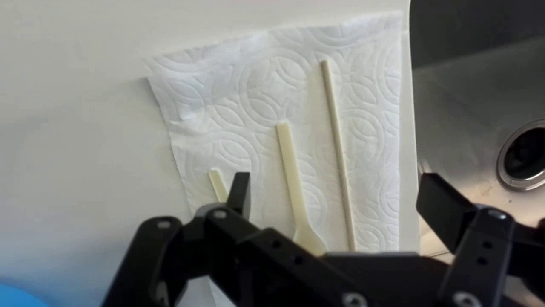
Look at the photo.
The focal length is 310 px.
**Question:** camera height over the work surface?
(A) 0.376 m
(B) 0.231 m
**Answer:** B

